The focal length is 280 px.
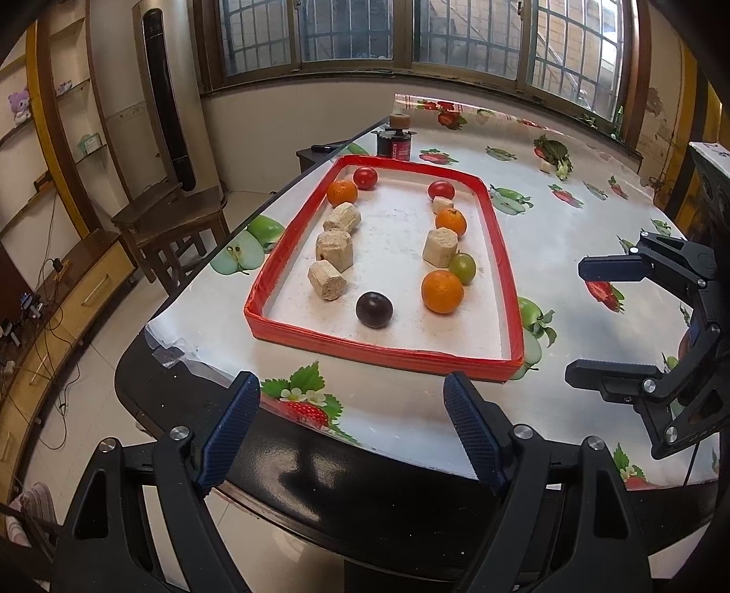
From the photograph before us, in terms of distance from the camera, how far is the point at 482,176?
0.42m

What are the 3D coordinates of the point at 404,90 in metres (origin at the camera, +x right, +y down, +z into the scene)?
(0.272, -1.068, 1.131)

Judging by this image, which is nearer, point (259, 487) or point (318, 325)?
point (259, 487)

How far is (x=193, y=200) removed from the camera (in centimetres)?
98.9

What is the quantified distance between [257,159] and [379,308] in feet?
6.38

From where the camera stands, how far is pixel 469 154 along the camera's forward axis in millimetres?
492

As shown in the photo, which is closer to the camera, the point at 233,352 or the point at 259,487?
the point at 259,487

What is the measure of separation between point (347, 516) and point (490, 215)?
32.2cm

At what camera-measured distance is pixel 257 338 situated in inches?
8.25

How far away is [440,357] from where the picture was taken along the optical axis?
167 mm

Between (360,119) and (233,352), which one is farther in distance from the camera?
(360,119)

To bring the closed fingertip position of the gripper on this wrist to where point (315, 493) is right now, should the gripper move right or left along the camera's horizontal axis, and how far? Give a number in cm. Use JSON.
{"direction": "left", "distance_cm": 2.0}

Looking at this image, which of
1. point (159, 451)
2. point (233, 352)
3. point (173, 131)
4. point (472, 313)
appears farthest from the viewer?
point (173, 131)

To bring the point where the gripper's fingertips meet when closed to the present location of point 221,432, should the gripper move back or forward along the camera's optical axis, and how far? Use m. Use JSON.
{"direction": "back", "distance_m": 0.056}

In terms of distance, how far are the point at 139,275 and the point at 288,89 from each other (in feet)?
4.72

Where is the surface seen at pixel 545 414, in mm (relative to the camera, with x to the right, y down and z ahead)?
(146, 86, 161)

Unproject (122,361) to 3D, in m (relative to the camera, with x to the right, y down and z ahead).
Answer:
(-0.208, 0.057, 0.189)

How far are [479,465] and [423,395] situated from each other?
0.352 ft

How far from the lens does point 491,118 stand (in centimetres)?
54.3

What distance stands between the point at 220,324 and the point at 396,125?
1.249 ft

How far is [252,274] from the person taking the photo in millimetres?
254

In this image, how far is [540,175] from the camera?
453mm

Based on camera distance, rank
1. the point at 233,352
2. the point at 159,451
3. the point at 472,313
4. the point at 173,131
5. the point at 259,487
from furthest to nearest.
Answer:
1. the point at 173,131
2. the point at 472,313
3. the point at 233,352
4. the point at 259,487
5. the point at 159,451

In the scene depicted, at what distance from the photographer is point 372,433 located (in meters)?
0.16

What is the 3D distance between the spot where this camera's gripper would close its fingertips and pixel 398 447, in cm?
6.7

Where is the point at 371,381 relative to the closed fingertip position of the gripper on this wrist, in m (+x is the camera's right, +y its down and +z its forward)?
(0.014, 0.022, 0.057)

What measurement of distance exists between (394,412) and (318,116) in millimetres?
1679
